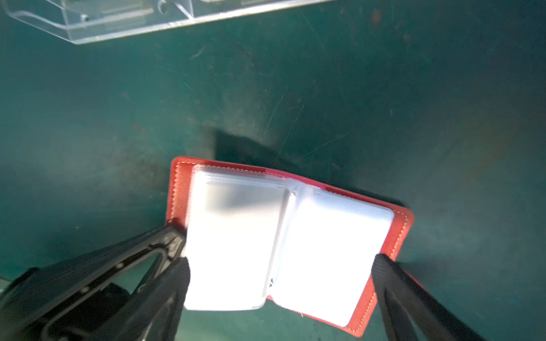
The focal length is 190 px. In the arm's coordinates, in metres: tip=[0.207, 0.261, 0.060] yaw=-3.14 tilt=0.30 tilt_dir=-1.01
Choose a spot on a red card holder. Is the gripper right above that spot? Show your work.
Red card holder: at (182, 165)
Where the gripper would land: (282, 231)
Offset right in the image ≈ -0.078 m
Offset up in the image ≈ 0.038 m
Image right, in the arm's axes = (cos(yaw), sin(yaw)) = (cos(-3.14), sin(-3.14)) = (-1.000, -0.002)
Image up, in the arm's axes = (-sin(yaw), cos(yaw)) = (0.002, -1.000)
Move = offset right × image right + offset up × image up = -0.078 × (-1.000, -0.002) + 0.038 × (0.002, -1.000) = (0.078, -0.038) m
New position = tip + move = (0.207, 0.261) + (0.078, -0.038) = (0.285, 0.223) m
Distance to move = √(0.078² + (-0.038)²) = 0.087 m
Lined up (within 0.02 m)? 0.087 ≥ 0.02, so no
